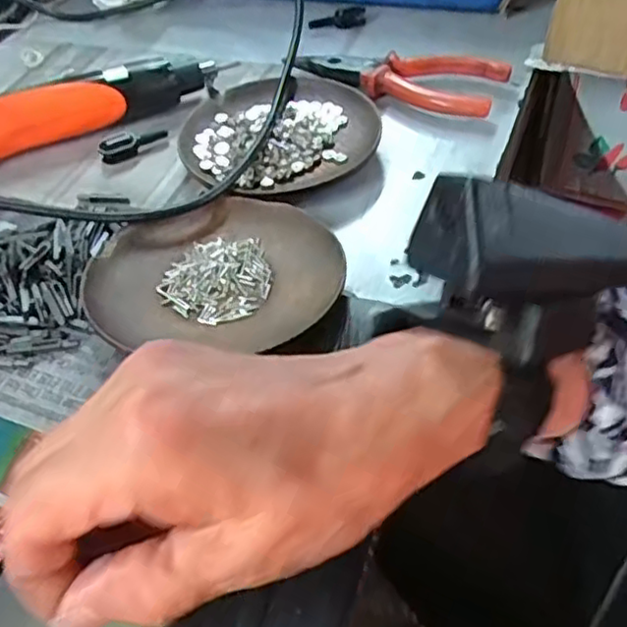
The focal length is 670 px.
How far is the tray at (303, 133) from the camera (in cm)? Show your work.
Opposite edges: (179, 157), (381, 116)
True span across the view ≈ 12.1 cm
Apparent span = √((381 - 179)² + (157 - 116)²) = 206 px
Distance from the camera = focal length · true span / apparent span = 670 · 12.1 / 206 = 39.4 cm
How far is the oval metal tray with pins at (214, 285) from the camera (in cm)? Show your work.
Opposite edges: (84, 271), (347, 275)
True span across the view ≈ 12.2 cm
Apparent span = √((347 - 84)² + (275 - 271)²) = 263 px
Distance from the camera = focal length · true span / apparent span = 670 · 12.2 / 263 = 31.1 cm
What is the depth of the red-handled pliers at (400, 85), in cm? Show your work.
Opposite edges: (295, 60), (508, 81)
True span across the view ≈ 13.6 cm
Apparent span = √((508 - 295)² + (81 - 60)²) = 214 px
Distance from the camera = focal length · true span / apparent span = 670 · 13.6 / 214 = 42.6 cm
